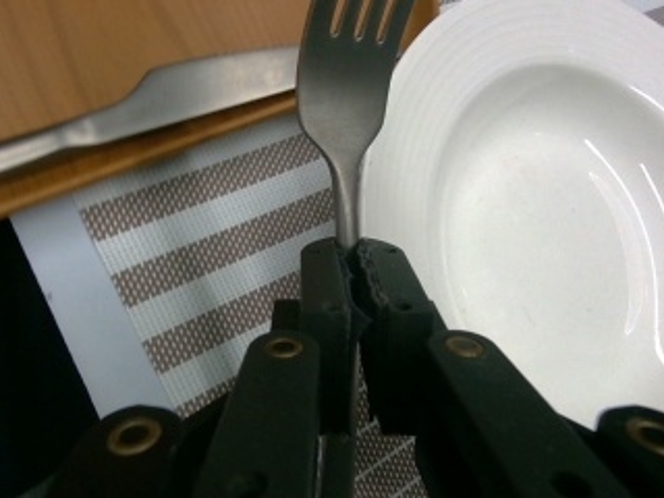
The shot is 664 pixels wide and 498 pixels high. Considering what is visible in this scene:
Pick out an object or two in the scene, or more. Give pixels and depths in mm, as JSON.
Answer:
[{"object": "metal fork", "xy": [343, 94], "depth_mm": 98}, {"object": "wooden tray", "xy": [28, 52], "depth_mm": 133}, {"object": "white plate", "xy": [575, 208], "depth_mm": 201}, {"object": "table knife", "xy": [129, 115], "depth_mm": 138}]

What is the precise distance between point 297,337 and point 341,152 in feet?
0.15

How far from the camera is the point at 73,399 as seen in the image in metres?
0.14

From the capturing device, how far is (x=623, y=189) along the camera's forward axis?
0.688 ft

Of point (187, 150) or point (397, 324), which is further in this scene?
point (187, 150)

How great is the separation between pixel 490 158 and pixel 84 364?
0.17m

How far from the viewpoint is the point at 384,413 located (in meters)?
0.08

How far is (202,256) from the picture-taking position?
0.479ft

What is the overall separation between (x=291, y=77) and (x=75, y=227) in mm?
88

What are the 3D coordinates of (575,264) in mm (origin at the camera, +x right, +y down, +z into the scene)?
(103, 7, 196)

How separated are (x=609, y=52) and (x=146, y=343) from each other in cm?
21.2

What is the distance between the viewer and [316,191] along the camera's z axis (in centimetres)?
16.5

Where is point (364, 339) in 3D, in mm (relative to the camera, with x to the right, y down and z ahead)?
(6, 17, 83)

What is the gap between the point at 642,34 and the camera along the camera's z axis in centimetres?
19.7

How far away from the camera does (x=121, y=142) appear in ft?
0.45

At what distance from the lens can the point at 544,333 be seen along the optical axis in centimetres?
18.4

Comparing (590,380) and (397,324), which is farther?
(590,380)
